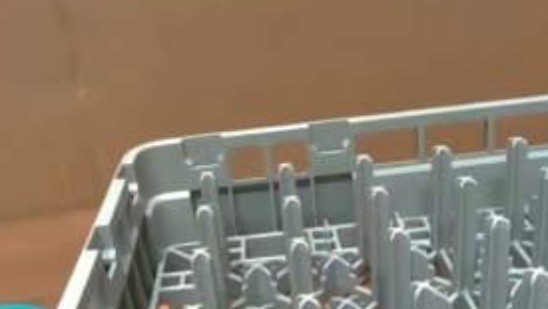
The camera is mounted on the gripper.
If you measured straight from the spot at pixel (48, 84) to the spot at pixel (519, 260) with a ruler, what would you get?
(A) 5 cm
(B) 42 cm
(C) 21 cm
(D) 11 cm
B
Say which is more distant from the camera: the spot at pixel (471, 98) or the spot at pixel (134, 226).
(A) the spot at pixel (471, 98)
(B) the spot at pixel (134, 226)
A
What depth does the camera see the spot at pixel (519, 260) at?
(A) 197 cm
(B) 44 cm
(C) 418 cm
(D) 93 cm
B
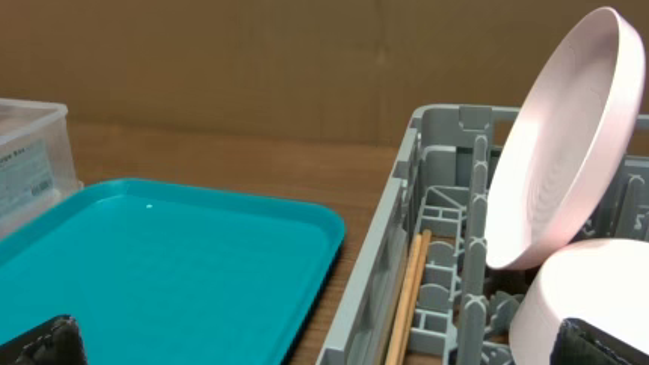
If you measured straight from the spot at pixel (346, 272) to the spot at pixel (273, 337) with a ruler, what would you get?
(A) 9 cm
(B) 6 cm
A
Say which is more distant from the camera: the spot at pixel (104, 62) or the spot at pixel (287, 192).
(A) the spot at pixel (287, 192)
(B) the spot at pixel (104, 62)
B
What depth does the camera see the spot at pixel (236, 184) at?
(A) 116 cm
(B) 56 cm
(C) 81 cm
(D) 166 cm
B
